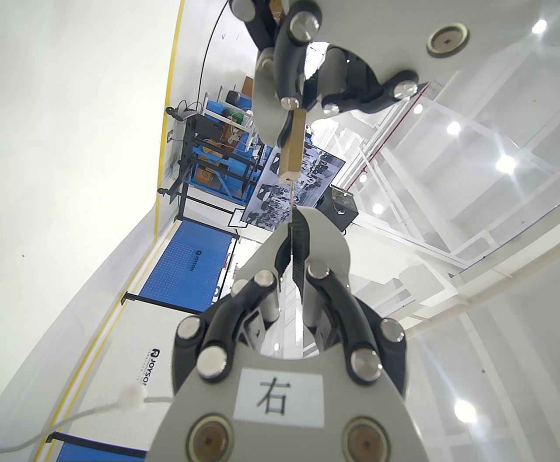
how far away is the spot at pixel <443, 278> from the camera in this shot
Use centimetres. 324.8
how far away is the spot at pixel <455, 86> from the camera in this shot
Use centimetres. 340.5
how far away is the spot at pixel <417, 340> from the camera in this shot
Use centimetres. 432.0
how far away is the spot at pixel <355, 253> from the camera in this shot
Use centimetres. 348.3
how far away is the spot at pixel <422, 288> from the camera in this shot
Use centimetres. 340.8
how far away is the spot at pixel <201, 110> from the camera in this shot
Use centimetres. 262.5
